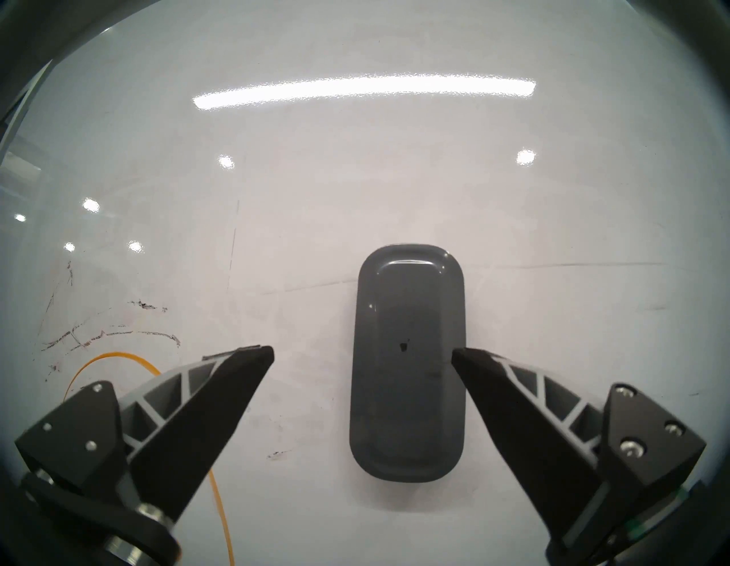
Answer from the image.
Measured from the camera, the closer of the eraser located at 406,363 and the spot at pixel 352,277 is the eraser located at 406,363.
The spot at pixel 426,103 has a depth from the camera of 0.206 meters.
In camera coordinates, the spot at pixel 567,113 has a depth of 0.190 meters.
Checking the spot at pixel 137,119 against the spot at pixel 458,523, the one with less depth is the spot at pixel 458,523.
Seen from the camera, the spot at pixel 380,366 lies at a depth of 0.142 meters.
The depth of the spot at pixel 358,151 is 0.203 meters.
